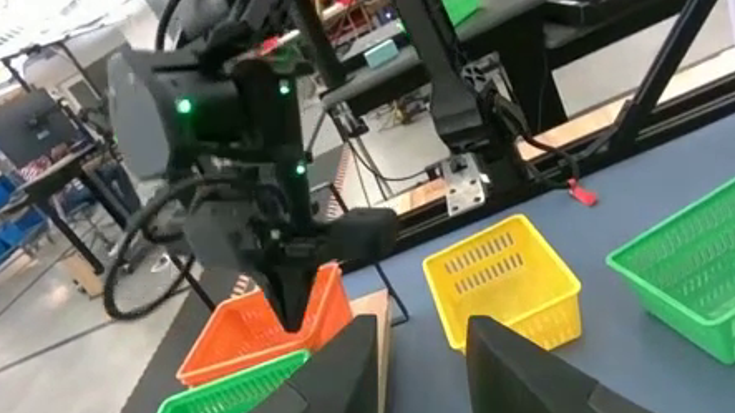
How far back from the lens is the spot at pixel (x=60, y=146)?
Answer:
364.9 cm.
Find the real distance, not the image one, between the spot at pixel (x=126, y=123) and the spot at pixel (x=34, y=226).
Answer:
522.8 cm.
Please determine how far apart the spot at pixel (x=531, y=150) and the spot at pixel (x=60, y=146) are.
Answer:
371.3 cm.
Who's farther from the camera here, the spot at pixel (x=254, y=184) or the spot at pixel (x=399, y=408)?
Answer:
The spot at pixel (x=399, y=408).
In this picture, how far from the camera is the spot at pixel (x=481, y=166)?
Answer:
67.8 cm.
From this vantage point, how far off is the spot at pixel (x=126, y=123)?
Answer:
33.3 cm.
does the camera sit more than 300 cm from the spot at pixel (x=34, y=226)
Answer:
Yes.
